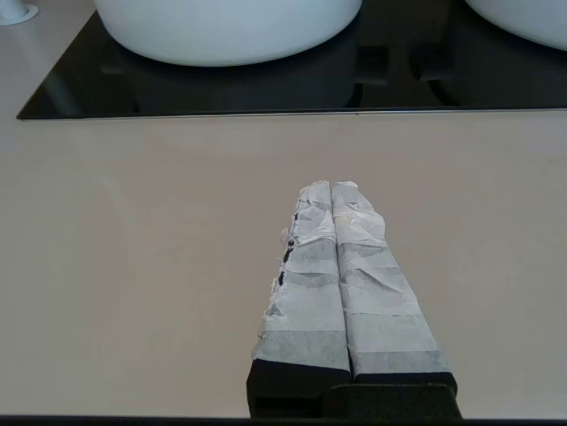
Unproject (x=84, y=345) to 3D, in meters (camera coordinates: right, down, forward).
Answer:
(-0.120, 0.080, 0.235)

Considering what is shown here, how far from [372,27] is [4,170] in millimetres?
401

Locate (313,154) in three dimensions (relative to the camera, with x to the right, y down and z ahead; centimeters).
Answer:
(2.5, -4.9, 32.2)

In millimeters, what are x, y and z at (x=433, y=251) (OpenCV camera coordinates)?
(102, 26, 257)

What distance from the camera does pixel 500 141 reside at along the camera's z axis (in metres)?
0.319

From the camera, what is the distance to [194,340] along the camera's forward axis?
232 millimetres

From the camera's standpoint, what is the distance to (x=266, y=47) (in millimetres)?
397

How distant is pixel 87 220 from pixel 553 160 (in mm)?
372

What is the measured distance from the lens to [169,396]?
21.2 cm

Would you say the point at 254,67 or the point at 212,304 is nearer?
the point at 212,304

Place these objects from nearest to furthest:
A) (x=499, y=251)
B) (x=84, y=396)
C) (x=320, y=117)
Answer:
(x=84, y=396)
(x=499, y=251)
(x=320, y=117)

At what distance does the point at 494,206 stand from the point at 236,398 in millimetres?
221

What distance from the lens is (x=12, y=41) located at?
19.23 inches

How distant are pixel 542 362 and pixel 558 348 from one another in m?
0.015

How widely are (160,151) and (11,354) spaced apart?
0.182 m

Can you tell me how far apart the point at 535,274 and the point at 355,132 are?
0.580 ft

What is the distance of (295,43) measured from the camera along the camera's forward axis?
1.317 ft

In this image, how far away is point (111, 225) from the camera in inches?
11.49

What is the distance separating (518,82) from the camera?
364 millimetres

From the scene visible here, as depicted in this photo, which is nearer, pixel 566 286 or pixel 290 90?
pixel 566 286

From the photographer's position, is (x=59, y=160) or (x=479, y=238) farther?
(x=59, y=160)

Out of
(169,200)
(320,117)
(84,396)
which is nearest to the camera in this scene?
(84,396)

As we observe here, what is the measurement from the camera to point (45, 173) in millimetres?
333
